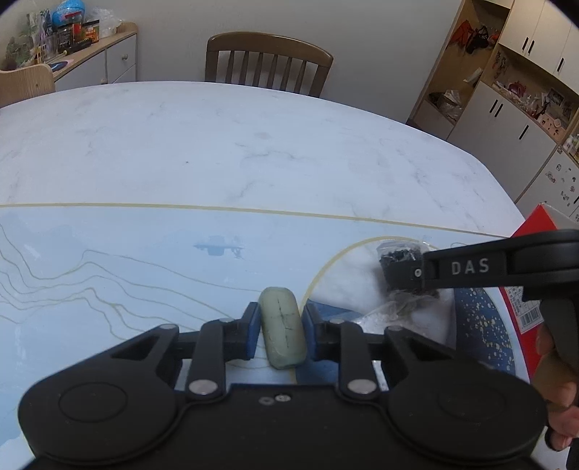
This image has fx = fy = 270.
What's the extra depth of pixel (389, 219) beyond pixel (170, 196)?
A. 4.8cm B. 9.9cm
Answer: A
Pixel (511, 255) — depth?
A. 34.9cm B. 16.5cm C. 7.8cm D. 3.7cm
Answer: C
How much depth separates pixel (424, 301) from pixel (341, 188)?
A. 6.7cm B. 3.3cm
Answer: A
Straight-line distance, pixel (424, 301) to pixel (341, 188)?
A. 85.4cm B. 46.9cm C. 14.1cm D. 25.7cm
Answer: C
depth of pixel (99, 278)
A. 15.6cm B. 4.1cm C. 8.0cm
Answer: A
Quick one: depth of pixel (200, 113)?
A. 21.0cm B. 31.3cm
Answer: B
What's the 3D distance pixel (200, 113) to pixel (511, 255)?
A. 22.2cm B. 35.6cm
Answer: B
